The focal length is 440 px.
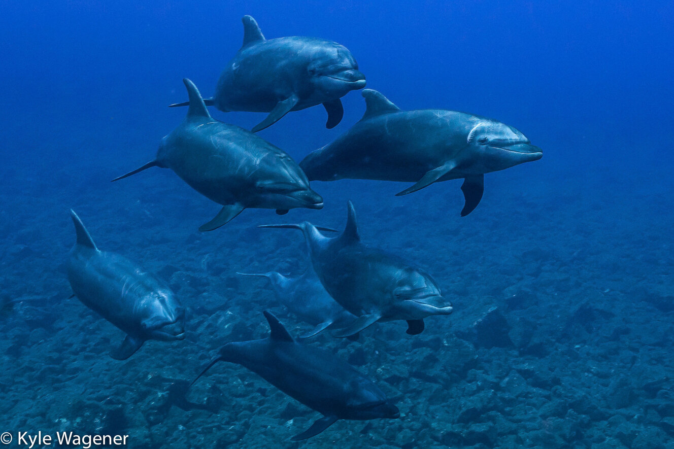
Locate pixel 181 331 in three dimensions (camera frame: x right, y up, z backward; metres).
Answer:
(-1.65, -1.14, -4.70)

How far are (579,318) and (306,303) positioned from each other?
251 inches

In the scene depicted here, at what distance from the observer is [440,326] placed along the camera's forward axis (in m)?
8.48

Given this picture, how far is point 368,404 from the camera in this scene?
446 cm

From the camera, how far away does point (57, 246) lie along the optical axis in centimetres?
1338

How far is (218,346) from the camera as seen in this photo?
758 centimetres

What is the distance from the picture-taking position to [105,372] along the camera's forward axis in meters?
6.74

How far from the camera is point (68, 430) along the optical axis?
5.38 meters

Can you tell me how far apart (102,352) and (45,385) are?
3.30ft

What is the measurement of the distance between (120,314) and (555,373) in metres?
7.01

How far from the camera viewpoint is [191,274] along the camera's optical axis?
1040 centimetres

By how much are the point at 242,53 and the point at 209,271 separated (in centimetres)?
773

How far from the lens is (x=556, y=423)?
6.14 m

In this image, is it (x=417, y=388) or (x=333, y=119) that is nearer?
(x=333, y=119)

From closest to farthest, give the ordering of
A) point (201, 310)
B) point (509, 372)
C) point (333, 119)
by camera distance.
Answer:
1. point (333, 119)
2. point (509, 372)
3. point (201, 310)

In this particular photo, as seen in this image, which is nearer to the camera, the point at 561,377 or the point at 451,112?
the point at 451,112

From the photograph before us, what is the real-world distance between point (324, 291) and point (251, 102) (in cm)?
346

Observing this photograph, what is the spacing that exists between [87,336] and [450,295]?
7617 millimetres

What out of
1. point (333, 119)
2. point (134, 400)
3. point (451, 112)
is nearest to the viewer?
point (451, 112)

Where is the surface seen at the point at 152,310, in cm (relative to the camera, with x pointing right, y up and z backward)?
(-194, -91, -463)

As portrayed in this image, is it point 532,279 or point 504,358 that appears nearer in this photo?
point 504,358

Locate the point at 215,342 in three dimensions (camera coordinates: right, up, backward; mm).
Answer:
(-2099, -2051, -7652)

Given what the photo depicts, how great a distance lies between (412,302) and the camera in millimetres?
3566
